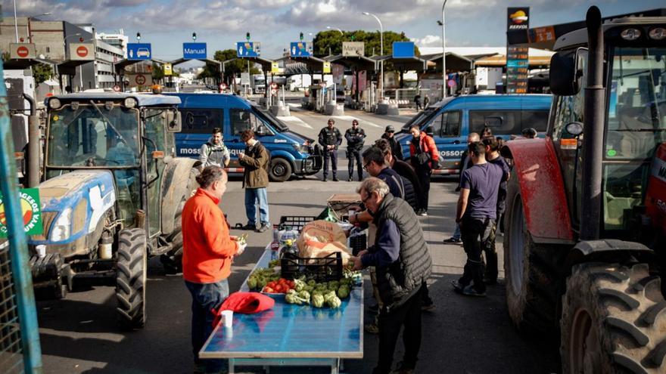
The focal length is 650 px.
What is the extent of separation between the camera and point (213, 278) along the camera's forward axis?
5406mm

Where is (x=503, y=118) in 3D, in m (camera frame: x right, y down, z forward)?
(4.56, -1.84, 17.39)

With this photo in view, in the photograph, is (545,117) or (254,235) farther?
(545,117)

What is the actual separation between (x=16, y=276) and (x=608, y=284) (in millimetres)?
3159

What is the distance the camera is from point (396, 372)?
218 inches

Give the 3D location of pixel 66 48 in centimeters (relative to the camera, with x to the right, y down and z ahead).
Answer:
(-3138, -1629, 7656)

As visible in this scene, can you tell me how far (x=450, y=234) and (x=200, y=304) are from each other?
6664 mm

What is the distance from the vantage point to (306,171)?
18047 mm

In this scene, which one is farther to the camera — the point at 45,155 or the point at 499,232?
the point at 499,232

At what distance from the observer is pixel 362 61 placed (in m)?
47.3

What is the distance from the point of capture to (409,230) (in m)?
5.27

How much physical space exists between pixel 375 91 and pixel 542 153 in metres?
47.5

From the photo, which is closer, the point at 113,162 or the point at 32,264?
the point at 32,264

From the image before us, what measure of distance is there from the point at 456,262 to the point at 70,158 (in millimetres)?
5428

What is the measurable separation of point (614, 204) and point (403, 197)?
229 centimetres

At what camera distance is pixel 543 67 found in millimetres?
63969

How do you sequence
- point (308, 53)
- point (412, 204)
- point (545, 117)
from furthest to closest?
point (308, 53), point (545, 117), point (412, 204)

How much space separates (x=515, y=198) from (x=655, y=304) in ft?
12.5

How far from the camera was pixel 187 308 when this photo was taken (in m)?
7.57

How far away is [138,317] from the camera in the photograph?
6691mm

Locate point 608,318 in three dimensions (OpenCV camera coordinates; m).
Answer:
(1.52, 0.72, 3.58)

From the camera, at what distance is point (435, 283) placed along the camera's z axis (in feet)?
27.6

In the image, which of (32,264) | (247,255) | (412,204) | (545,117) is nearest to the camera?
(32,264)
